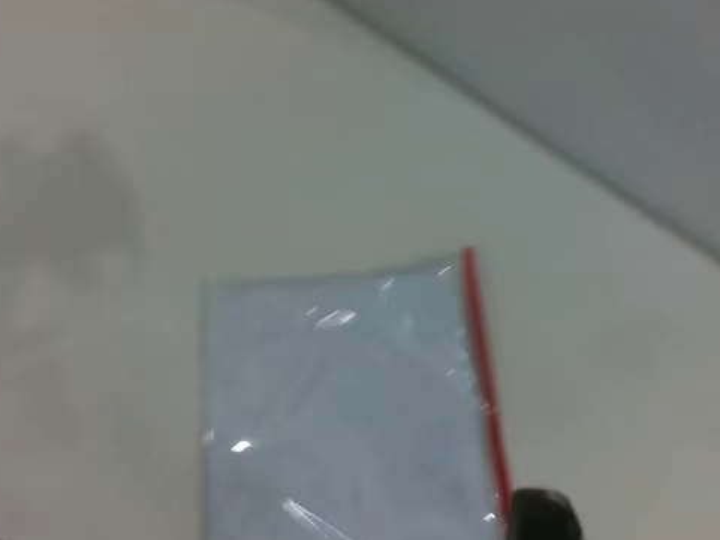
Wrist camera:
Is distance camera to the spot at pixel (256, 486) smaller than 50 in? Answer yes or no.
yes
How far apart are the spot at pixel (560, 347) and the spot at pixel (166, 195) in real space, point to point in inches? Round it.
15 in
Please determine how far apart the spot at pixel (256, 486) and the spot at pixel (178, 145) are. Give it in inches. Round it.
13 in
